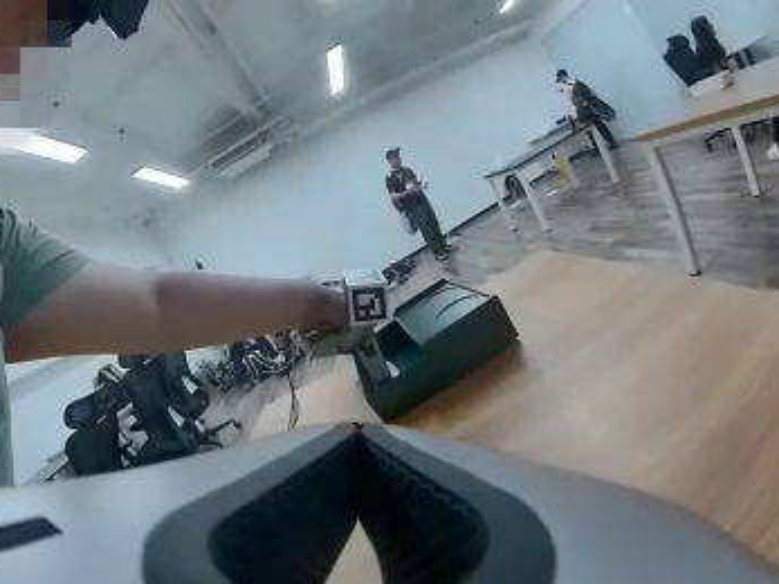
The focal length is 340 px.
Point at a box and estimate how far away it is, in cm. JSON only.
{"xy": [436, 344], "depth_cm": 49.2}
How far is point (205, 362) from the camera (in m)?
4.459
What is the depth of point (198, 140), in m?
4.774
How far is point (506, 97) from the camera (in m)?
5.231
